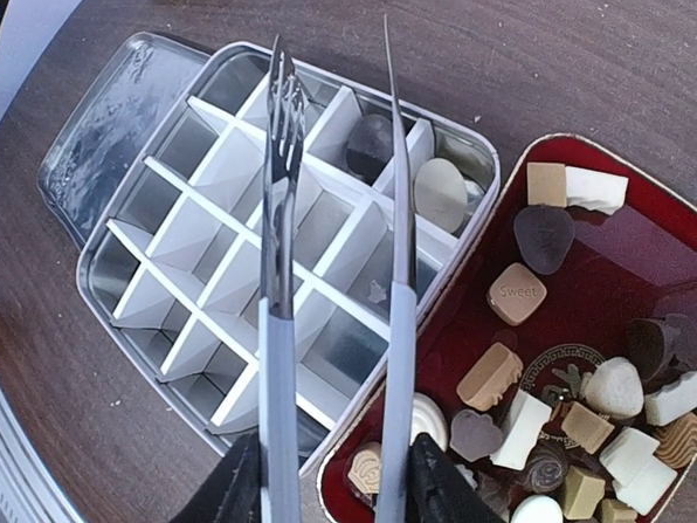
Prompt: Is the red tray located at (630, 265) farther from the right or left edge of the photo?
Response: left

Prompt: Is the left half of the image free of the part of the red tray located at (630, 265)?
Response: yes

Prompt: Does moving the white gridded box located at (171, 262) to the image centre require increasing its x-coordinate?
Response: yes

